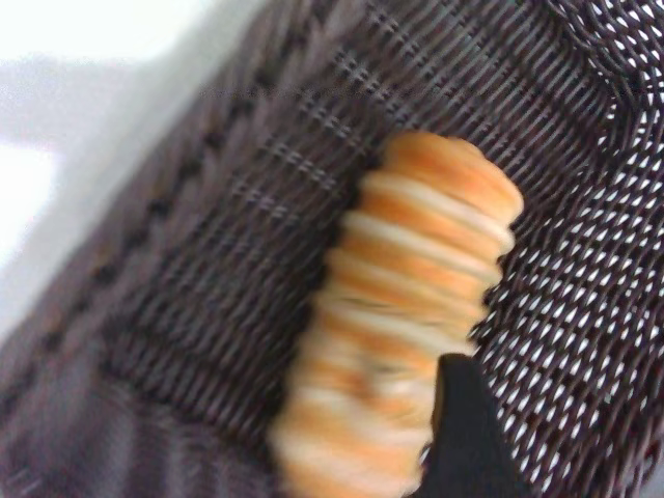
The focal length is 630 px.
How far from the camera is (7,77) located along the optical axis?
0.761ft

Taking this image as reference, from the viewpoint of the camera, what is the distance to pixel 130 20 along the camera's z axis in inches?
9.54

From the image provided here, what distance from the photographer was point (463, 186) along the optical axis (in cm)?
24.7

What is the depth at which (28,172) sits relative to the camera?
0.24 meters

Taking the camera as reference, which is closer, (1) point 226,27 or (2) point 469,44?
(1) point 226,27

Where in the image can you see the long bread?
[415,301]

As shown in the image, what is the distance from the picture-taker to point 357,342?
0.777 feet

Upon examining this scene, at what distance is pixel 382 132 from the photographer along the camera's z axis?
0.905ft

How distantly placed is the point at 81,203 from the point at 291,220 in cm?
8.2

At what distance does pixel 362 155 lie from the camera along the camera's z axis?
0.897ft

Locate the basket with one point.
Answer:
[209, 258]

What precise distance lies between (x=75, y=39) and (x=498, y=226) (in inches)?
6.88

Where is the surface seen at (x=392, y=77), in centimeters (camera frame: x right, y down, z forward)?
(2.3, -7.7, 27.5)

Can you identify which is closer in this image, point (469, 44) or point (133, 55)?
point (133, 55)

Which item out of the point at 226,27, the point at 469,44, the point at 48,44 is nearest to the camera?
the point at 48,44

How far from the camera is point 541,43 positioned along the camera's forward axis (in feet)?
0.99

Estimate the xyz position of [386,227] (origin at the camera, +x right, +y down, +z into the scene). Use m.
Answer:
(0.018, -0.011, 0.242)

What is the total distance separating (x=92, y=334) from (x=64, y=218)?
4.7cm

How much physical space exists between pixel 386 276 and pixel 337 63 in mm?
93
